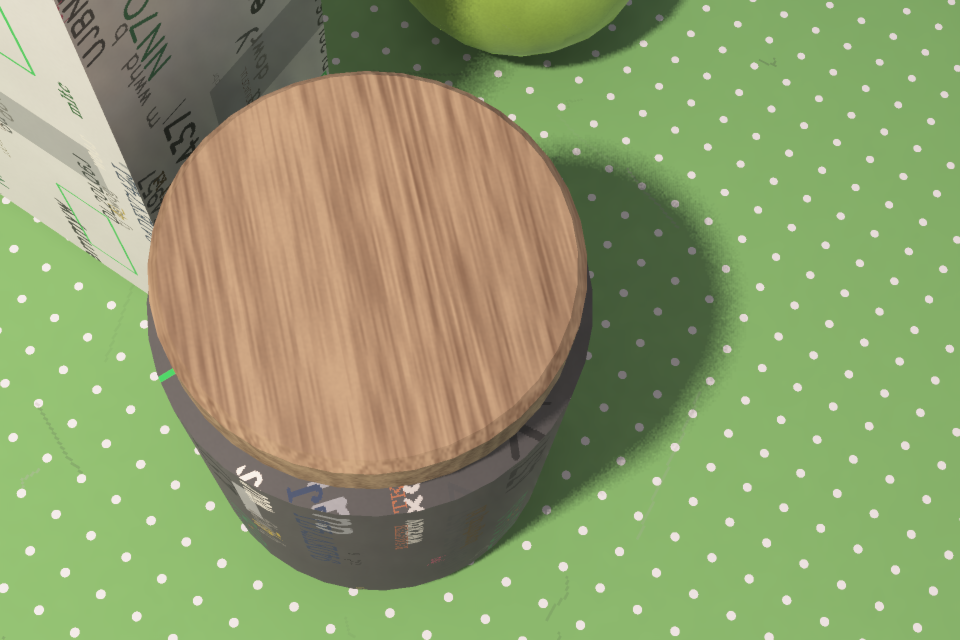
The distance between the camera and the jar at 370,321 comes out to 22.8 cm.
The spot at 817,404 is at a depth of 34.9 cm.
Checking the spot at 114,237 against the spot at 390,131, the one with less depth is the spot at 390,131.
The actual distance between the spot at 53,184 and the jar at 370,321 is close to 12.2 cm.
From the viewpoint of this photo, the spot at 531,162 is 24.1 cm away.
